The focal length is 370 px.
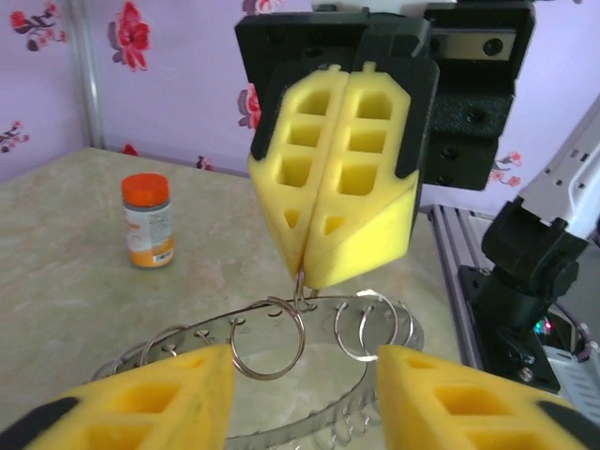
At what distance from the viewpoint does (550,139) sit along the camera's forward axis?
0.62 meters

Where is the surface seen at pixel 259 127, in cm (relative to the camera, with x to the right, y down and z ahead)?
(-1.3, -3.0, 11.5)

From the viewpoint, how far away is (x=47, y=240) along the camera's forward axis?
0.48m

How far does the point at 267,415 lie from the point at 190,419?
0.28m

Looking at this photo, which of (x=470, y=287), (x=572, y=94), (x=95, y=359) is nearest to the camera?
(x=95, y=359)

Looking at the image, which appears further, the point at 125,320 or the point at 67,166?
the point at 67,166

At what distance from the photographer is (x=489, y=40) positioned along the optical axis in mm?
121

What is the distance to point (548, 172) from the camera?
0.37 m

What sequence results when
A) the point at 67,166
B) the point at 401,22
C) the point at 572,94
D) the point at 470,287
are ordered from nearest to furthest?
the point at 401,22 < the point at 470,287 < the point at 572,94 < the point at 67,166

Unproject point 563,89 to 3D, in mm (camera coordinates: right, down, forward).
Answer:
(421, -216, 582)

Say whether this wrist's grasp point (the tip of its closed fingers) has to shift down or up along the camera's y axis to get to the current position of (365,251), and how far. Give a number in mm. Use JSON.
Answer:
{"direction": "up", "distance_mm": 22}

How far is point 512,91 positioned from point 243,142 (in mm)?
663

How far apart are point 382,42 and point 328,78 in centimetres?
2.0

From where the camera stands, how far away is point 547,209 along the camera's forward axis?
360 mm

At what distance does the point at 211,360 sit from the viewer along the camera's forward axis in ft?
0.26

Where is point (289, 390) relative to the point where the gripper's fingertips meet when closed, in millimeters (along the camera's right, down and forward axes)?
(-11, 123, 243)

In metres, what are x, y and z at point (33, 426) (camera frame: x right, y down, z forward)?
(-0.042, 0.032, 0.058)

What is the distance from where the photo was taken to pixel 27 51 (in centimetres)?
61.4

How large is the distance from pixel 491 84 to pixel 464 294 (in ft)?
1.34

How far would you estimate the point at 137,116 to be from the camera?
769 millimetres

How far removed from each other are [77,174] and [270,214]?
0.67 metres

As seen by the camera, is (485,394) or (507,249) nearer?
(485,394)

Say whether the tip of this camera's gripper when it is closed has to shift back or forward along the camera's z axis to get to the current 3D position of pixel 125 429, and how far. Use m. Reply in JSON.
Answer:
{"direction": "back", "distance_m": 0.036}

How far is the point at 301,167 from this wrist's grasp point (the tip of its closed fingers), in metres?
0.05

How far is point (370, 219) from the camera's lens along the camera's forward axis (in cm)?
9.7

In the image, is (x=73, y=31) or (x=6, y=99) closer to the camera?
(x=6, y=99)

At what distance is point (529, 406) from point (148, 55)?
80.6cm
